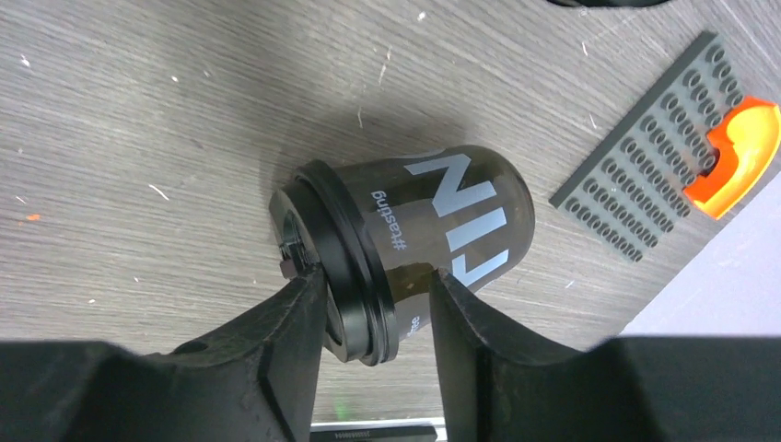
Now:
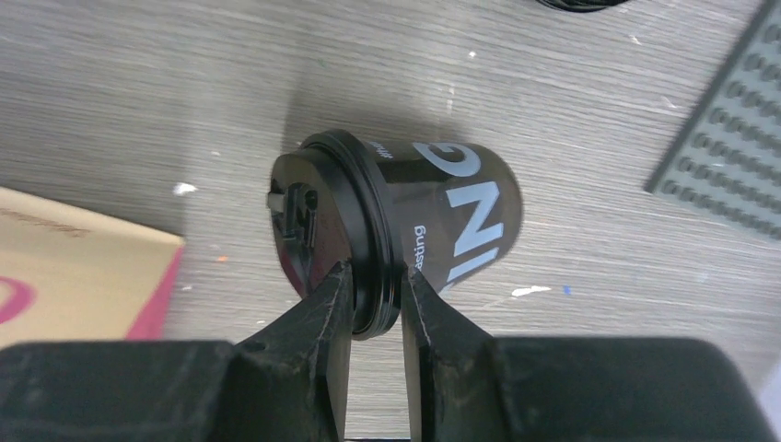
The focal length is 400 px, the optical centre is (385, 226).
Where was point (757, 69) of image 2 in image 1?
[668, 108]
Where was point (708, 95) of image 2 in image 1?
[625, 122]
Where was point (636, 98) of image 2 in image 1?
[568, 110]
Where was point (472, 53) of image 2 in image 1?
[422, 15]
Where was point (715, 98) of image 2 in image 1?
[630, 128]
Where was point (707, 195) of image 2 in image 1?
[597, 216]
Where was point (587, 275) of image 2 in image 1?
hidden
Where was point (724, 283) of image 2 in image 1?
[584, 290]
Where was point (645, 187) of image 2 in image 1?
[549, 199]
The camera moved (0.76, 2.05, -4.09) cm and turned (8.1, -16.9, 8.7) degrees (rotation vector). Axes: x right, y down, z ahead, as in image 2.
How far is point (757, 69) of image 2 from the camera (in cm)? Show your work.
Match in image 1: (668, 108)
Lens distortion: small
Without the rotation = (668, 108) rotated by (-8.1, 16.9, -8.7) degrees = (852, 79)
Parallax in x = 852 − 757 = 95 px
Pixels from centre = 852 − 385 = 467 px
Depth = (focal length × move right − pixels from centre × move ahead) ÷ parallax = (400 × 0.76 − 467 × (-4.09)) ÷ 95 = (304 − (-1910.03)) ÷ 95 = 2214.03 ÷ 95 = 23.3 cm
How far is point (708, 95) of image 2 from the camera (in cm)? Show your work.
Match in image 1: (625, 122)
Lens distortion: small
Without the rotation = (625, 122) rotated by (-8.1, 16.9, -8.7) degrees = (790, 109)
Parallax in x = 790 − 708 = 82 px
Pixels from centre = 790 − 385 = 405 px
Depth = (focal length × move right − pixels from centre × move ahead) ÷ parallax = (400 × 0.76 − 405 × (-4.09)) ÷ 82 = (304 − (-1656.45)) ÷ 82 = 1960.45 ÷ 82 = 23.9 cm
